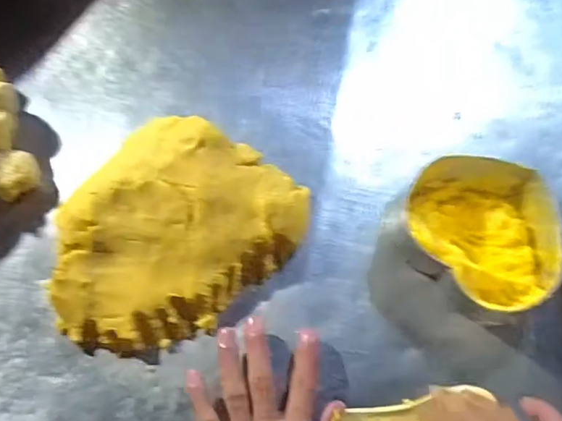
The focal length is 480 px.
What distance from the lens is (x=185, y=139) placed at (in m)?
0.483

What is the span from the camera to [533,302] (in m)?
0.442

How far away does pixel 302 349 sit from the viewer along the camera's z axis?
441 mm

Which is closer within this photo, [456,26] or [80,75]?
[80,75]

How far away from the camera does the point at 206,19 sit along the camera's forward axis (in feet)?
2.132

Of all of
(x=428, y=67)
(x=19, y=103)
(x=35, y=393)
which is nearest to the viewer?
(x=35, y=393)

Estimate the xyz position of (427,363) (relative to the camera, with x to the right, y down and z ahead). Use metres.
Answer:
(0.139, 0.146, 0.461)

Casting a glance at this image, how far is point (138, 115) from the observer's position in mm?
574

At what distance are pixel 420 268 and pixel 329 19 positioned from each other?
35.1cm

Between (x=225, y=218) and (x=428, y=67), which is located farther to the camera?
(x=428, y=67)

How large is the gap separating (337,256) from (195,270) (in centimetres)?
14.6

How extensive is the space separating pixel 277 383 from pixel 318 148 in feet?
0.875

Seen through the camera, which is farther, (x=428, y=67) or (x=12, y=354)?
(x=428, y=67)

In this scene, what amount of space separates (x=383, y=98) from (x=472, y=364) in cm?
32.4

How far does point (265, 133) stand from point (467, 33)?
1.030ft

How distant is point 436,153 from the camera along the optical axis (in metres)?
0.577

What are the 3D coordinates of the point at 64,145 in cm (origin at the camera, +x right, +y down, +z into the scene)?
(-24.8, -7.4, 54.8)

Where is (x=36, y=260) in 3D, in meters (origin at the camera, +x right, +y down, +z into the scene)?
(-0.257, 0.053, 0.501)

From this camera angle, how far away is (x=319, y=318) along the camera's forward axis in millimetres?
477

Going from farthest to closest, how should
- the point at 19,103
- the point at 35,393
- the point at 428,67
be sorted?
the point at 428,67 > the point at 19,103 > the point at 35,393

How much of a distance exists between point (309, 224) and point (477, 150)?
0.229 meters

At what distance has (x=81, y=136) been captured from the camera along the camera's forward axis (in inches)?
21.80

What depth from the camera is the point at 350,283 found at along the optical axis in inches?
19.34
